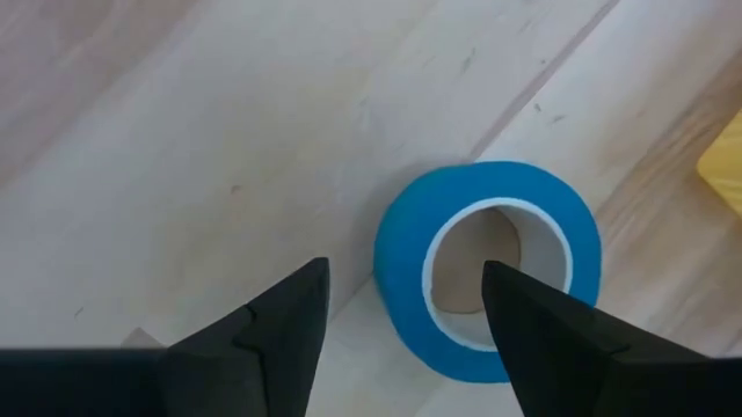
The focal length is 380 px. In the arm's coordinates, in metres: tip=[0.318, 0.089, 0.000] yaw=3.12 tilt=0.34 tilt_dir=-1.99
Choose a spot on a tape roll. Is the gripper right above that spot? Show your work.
Tape roll: at (455, 191)
Spot straight below the gripper: (407, 274)
Offset right in the picture ~ 0.009 m
Offset up in the picture ~ 0.024 m
Picture right, in the arm's axes = (cos(yaw), sin(yaw)) = (cos(3.12), sin(3.12)) = (-1.000, 0.022)
Picture up, in the arm's axes = (-sin(yaw), cos(yaw)) = (-0.022, -1.000)
Move = offset right * picture right + offset up * picture up = 0.009 * (-1.000, 0.022) + 0.024 * (-0.022, -1.000) = (-0.010, -0.024) m
Goal = tip + move = (0.318, 0.089) + (-0.010, -0.024) = (0.308, 0.065) m
Distance to move = sqrt((-0.010)**2 + (-0.024)**2) = 0.026 m
Lined up (within 0.02 m)? 0.026 >= 0.02, so no
